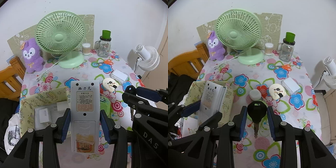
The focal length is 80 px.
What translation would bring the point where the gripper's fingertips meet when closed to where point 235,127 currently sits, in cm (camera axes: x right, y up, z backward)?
(-2.7, -0.2, 5.3)

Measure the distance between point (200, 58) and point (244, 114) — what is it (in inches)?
29.79

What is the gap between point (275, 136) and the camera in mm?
61

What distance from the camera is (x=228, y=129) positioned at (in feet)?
0.219

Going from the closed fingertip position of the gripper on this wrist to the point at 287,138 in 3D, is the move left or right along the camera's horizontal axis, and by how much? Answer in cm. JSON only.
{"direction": "right", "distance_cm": 2.1}

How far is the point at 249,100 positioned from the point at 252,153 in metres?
0.223

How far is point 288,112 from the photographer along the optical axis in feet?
0.941

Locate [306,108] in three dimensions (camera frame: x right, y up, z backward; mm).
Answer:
(248, -107, -285)

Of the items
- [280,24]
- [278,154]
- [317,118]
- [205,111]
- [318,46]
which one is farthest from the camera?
[318,46]

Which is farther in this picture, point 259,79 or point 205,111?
point 259,79

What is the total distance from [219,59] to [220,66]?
6.9cm

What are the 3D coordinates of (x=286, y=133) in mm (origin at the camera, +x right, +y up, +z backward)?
(31, -44, -57)

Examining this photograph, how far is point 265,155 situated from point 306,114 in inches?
9.42

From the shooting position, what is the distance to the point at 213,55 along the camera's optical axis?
1.595 feet

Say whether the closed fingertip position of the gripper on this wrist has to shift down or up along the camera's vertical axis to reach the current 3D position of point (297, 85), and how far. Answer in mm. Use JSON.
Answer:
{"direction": "up", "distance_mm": 37}

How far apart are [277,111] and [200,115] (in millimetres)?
276

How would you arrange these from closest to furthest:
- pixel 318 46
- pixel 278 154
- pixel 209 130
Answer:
1. pixel 209 130
2. pixel 278 154
3. pixel 318 46

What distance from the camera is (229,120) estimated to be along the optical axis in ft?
0.963

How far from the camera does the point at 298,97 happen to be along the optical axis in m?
0.319

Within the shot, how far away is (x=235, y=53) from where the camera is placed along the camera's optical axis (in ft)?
1.811

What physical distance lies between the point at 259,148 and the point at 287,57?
48.3cm

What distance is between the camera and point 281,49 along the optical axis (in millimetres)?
416

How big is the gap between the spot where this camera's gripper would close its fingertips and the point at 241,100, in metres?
0.222

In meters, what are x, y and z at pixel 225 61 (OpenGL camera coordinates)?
(-0.182, 0.156, -0.511)

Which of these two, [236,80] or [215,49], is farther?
[215,49]

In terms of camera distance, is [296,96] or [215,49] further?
[215,49]

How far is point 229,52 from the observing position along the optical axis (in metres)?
0.566
